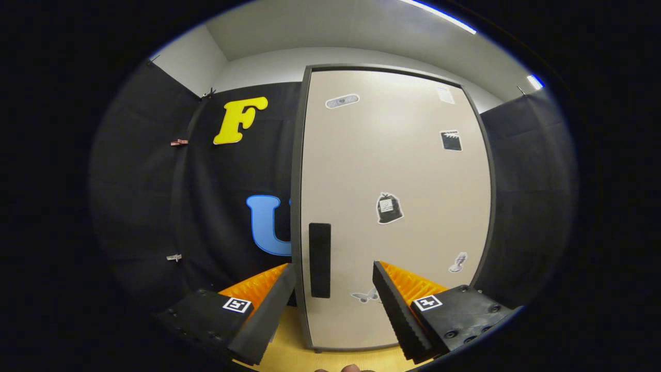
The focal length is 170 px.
- the shoe cabinet door at (403, 170) depth from viewpoint: 261 millimetres.
- the point at (392, 96) depth estimate: 273 millimetres.
- the point at (443, 271) camera depth: 242 millimetres.
